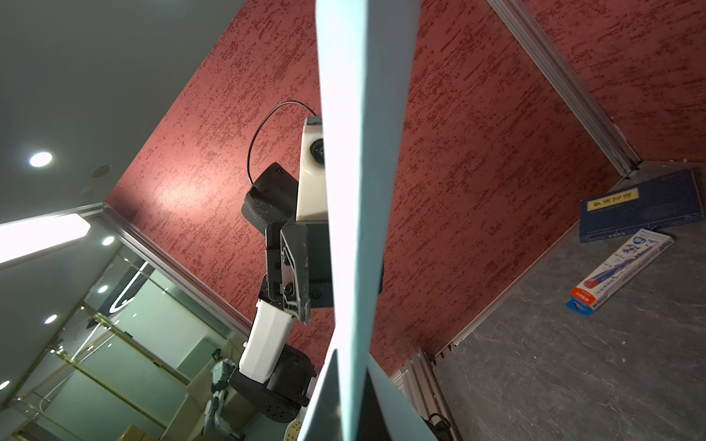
Operator: How far is point column 459, row 196 from me, looking through this camera? (Unit: centimeters) Number only.
Robot: 71.6
Operator: Of point column 617, row 431 and point column 496, row 174, which one is farther from the camera?
Robot: point column 496, row 174
Operator: Please report the distance between the lens and point column 600, row 427. (Unit: centimeters) Number only.
Robot: 42.0
